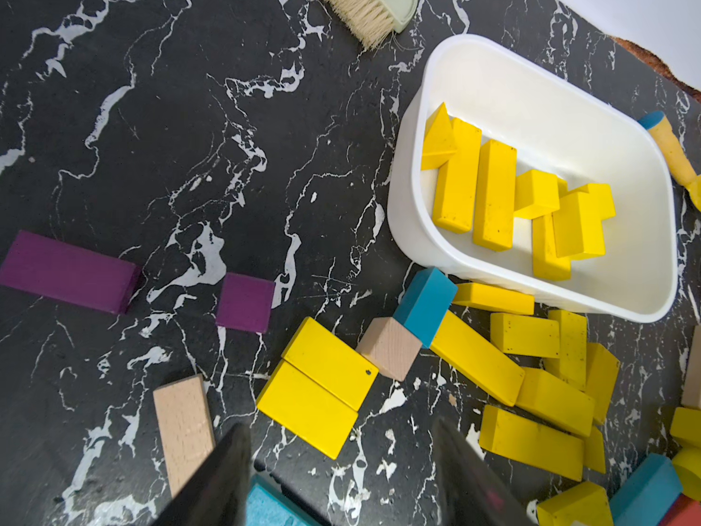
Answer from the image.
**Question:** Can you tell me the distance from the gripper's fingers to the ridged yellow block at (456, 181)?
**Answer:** around 8.7 inches

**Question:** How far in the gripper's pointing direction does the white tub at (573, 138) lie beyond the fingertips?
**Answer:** around 9.5 inches

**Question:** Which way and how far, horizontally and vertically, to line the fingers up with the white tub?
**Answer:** right by 8.2 inches, then up by 2.0 inches

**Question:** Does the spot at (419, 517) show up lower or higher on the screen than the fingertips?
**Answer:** lower

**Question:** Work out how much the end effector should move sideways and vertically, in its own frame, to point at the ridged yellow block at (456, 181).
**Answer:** right by 3.6 inches, then up by 1.0 inches

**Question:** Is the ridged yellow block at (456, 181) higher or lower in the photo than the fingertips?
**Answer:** higher

